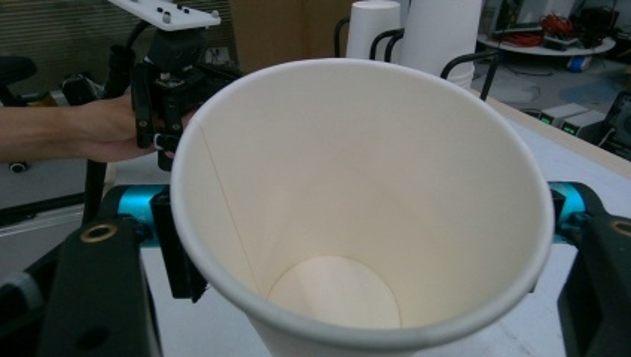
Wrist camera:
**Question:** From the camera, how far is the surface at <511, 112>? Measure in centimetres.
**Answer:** 49.8 centimetres

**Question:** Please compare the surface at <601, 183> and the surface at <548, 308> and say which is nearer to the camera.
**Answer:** The surface at <548, 308>

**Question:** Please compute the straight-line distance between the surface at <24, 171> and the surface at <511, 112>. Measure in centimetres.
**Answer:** 201.0 centimetres

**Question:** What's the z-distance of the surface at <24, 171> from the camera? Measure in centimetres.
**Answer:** 155.3 centimetres

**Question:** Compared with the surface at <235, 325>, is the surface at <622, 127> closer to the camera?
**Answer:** No

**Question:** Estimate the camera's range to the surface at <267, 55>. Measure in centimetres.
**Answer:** 183.6 centimetres

